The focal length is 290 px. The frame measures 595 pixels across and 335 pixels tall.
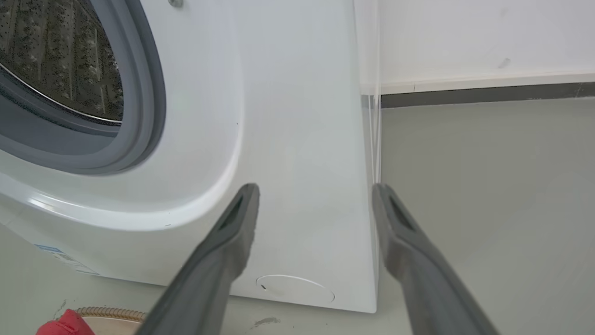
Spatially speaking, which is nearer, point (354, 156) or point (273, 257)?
point (354, 156)

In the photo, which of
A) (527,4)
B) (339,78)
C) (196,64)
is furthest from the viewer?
(527,4)

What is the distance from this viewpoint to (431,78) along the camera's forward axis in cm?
74.9

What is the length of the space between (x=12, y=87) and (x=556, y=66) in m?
1.028

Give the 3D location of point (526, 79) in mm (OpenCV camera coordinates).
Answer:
(564, -219, 675)

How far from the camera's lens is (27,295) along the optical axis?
2.064 feet

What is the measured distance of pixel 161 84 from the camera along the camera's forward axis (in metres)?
0.220

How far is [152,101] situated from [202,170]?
78 millimetres

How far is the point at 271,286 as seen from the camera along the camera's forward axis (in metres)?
0.418

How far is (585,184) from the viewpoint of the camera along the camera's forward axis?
51.4cm

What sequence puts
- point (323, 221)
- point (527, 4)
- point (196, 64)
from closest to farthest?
point (196, 64) → point (323, 221) → point (527, 4)

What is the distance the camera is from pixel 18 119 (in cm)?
34.9

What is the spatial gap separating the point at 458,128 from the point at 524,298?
430 millimetres

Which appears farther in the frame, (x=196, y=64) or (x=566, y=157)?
(x=566, y=157)

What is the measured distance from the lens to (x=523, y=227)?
1.602 feet

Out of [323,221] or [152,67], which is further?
[323,221]

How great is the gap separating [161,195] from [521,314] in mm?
524

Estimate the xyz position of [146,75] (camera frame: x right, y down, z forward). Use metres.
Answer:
(-0.109, -0.067, 0.212)

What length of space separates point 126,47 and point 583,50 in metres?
0.891

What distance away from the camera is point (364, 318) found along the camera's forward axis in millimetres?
445

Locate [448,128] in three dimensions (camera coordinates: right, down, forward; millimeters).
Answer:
(385, -100, 718)

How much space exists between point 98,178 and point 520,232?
65.3cm

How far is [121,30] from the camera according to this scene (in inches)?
7.48
